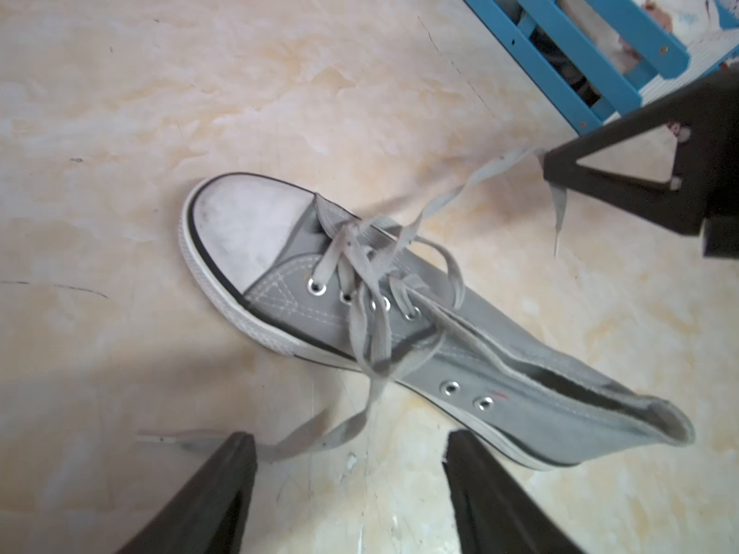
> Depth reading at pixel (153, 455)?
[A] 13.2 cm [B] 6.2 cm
A
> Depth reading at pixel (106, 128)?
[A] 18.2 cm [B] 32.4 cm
A
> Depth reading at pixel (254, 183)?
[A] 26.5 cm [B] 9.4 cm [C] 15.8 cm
C
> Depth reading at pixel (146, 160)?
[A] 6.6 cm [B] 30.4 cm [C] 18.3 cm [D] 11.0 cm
C
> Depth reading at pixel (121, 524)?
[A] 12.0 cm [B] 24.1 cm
A
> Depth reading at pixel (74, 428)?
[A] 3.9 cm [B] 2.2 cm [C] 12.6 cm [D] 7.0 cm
C
